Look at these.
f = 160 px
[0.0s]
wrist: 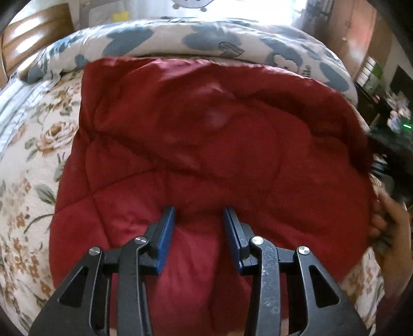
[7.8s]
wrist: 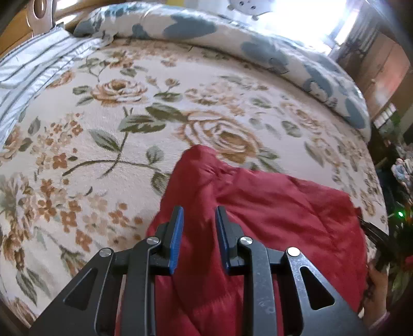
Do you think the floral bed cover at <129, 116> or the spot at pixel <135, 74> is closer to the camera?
floral bed cover at <129, 116>
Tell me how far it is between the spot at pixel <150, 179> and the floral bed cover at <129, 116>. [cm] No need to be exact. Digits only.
14
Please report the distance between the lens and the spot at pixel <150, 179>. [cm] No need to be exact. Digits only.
23
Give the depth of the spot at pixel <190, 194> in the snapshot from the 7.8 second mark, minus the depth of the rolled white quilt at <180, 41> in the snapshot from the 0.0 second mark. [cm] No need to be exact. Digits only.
-32
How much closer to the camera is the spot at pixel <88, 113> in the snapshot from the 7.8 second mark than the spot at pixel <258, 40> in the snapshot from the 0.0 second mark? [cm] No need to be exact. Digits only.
21
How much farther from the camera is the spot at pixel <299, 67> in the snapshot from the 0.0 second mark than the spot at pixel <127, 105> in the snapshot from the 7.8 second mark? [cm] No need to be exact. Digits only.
22
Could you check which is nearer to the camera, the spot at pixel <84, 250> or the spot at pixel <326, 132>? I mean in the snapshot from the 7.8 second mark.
spot at pixel <84, 250>
